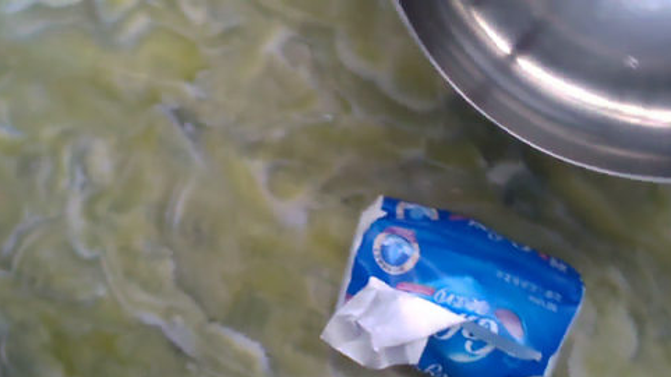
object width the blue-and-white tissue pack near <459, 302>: 0.14 m.
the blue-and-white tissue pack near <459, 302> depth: 0.40 m.
